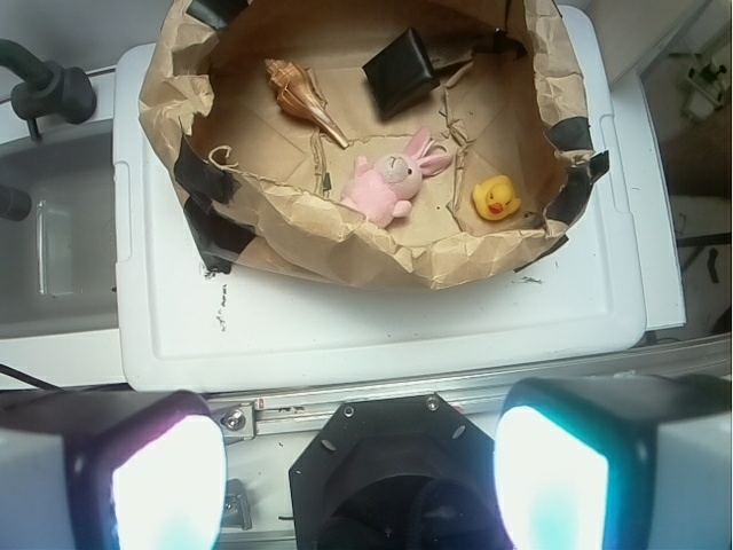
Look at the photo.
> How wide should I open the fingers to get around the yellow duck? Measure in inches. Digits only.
1.2
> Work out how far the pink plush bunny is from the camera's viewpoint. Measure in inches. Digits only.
10.7
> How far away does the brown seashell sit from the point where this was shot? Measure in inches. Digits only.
11.3
